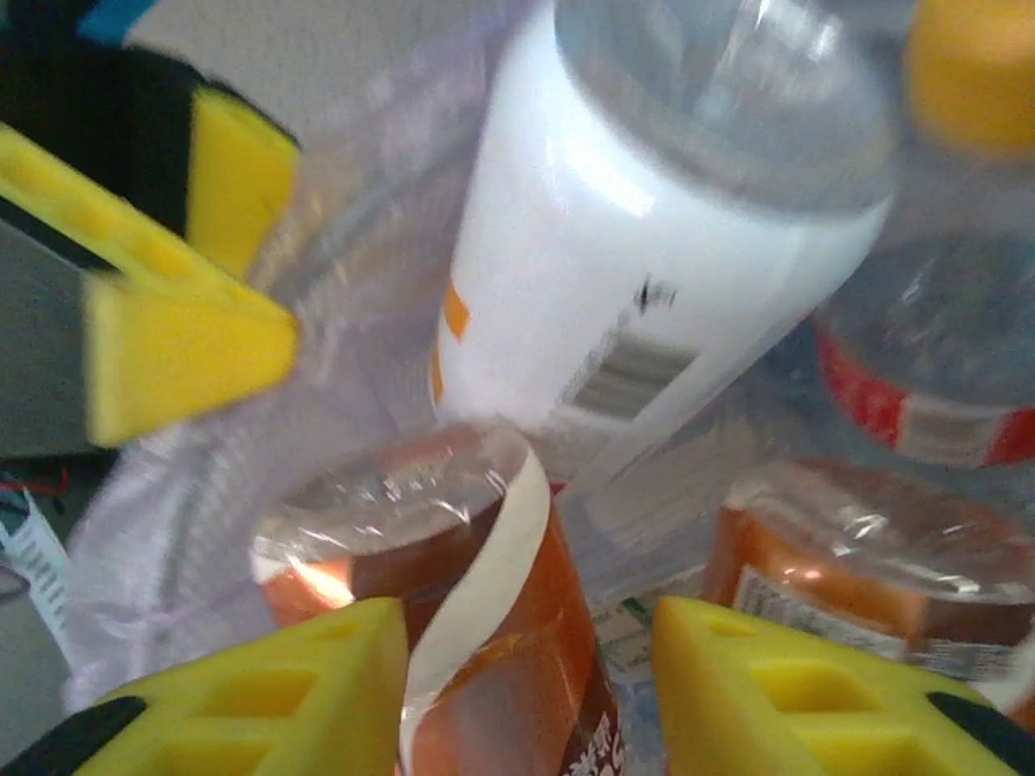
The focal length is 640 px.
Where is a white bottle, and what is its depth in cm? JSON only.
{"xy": [647, 275], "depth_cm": 9.0}
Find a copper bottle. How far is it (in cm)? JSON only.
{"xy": [485, 647], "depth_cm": 10.4}
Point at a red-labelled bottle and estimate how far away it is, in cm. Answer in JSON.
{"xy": [938, 404], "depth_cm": 11.8}
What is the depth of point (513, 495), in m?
0.111
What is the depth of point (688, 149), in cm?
8.2
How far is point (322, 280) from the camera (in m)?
0.129
